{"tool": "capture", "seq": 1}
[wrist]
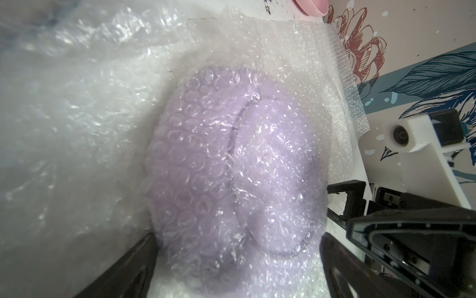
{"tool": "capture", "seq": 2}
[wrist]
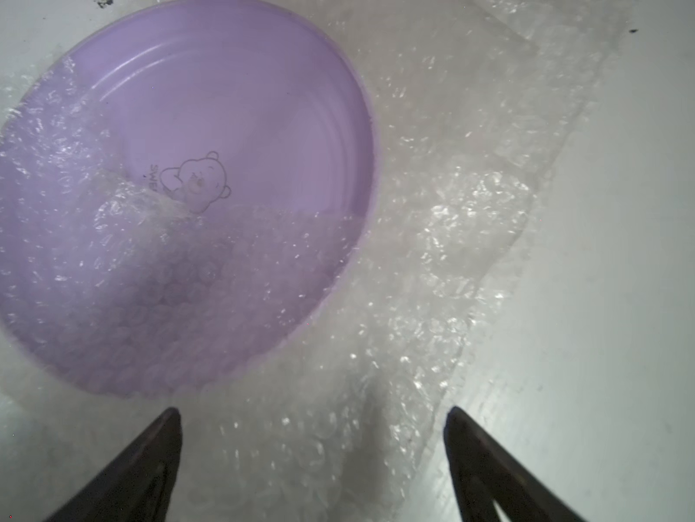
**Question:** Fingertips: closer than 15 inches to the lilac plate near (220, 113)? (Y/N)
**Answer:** Y

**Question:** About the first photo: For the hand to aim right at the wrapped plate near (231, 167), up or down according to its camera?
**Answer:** up

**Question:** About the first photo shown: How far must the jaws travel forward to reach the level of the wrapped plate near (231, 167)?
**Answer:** 0.8 inches

